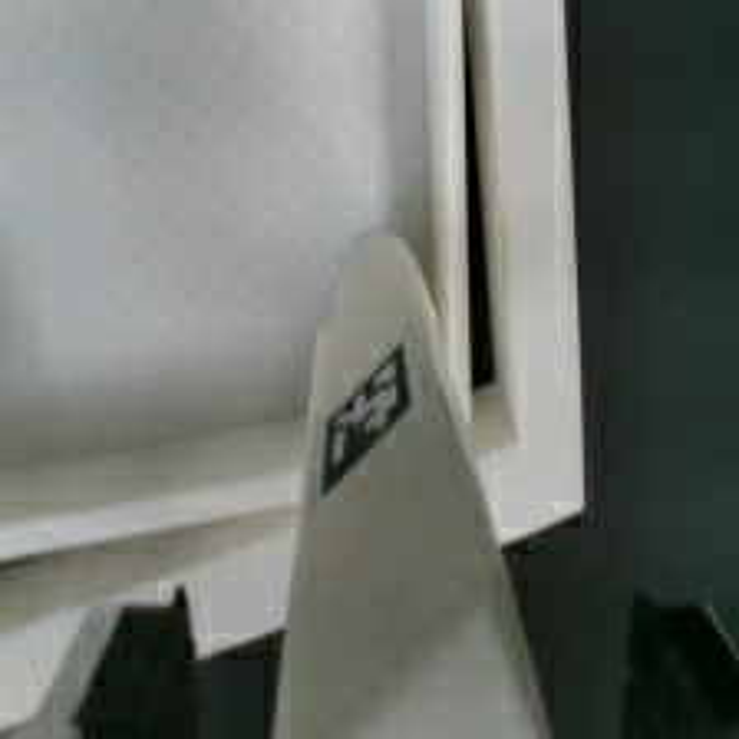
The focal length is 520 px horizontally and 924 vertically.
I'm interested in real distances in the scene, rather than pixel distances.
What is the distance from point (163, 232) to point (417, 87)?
0.295 ft

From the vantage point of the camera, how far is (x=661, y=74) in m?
0.178

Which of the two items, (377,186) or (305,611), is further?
(377,186)

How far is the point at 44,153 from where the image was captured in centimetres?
17.0

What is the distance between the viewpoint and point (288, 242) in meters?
0.180

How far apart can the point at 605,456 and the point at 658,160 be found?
6.5 cm

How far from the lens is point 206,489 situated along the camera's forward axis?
17.5cm

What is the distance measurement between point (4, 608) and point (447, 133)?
17.6 cm

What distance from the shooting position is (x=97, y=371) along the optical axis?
185mm

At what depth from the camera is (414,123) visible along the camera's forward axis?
0.573ft

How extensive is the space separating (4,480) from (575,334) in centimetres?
19.9

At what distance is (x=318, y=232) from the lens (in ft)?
0.591

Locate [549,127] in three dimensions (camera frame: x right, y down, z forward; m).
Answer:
(0.050, -0.038, 0.150)

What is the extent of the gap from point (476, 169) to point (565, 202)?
35mm

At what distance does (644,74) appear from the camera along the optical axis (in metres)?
0.178

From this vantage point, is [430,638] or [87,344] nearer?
[430,638]

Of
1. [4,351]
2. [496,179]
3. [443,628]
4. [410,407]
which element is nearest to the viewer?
[443,628]

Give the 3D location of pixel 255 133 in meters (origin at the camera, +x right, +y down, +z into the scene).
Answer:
(-0.039, -0.043, 0.172)

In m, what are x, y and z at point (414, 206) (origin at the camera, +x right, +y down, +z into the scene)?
(0.014, -0.031, 0.180)

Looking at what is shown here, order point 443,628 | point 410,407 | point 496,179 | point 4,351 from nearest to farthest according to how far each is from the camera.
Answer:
point 443,628 < point 410,407 < point 496,179 < point 4,351

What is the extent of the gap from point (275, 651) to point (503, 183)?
139 mm

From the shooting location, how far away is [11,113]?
167mm

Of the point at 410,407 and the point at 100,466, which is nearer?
the point at 410,407
